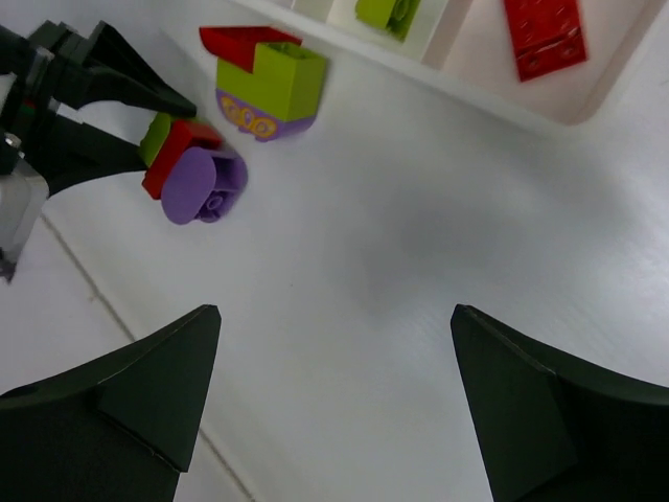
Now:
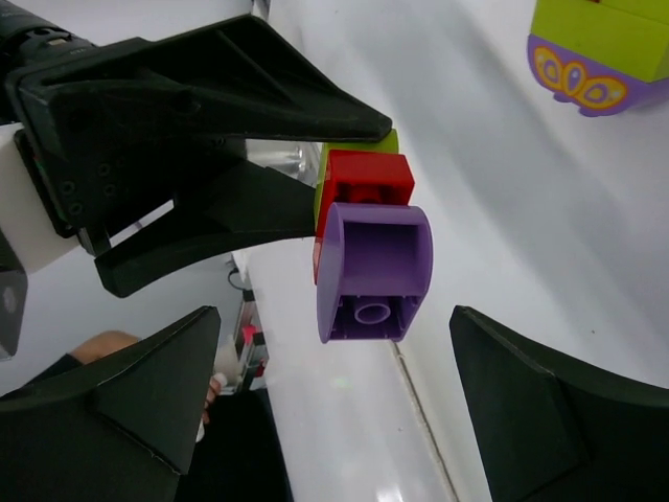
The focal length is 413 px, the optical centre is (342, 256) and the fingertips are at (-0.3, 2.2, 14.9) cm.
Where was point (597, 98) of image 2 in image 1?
[262, 131]
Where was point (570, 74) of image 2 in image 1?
[245, 115]
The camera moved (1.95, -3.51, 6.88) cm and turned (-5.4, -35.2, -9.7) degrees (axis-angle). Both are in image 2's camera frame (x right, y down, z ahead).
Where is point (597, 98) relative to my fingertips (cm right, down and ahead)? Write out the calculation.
Match in image 1: (262, 131)
Lens distortion: small, but the point shifts too little to triangulate reliably
Depth by eye ≈ 16.8 cm
Right of the camera = (x − centre x) × depth / focal length = (597 − 342) × 16.8 / 413 = 10.4 cm
Down from the camera = (y − centre y) × depth / focal length = (98 − 256) × 16.8 / 413 = -6.4 cm
From the fingertips = (right, down, depth) − fingertips = (10.4, -6.4, 16.8) − (-0.3, 2.2, 14.9) = (10.7, -8.6, 1.9) cm
Would the fingertips close on that exact spot? no
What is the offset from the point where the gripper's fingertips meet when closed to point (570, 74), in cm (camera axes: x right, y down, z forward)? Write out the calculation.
Match in image 1: (245, 115)
Lens distortion: small, but the point shifts too little to triangulate reliably
Depth by eye ≈ 17.7 cm
Right of the camera ≈ 9.9 cm
Down from the camera ≈ -7.9 cm
From the fingertips = (right, down, depth) − fingertips = (9.9, -7.9, 17.7) − (-0.3, 2.2, 14.9) = (10.2, -10.1, 2.8) cm
Would the fingertips close on that exact spot? no
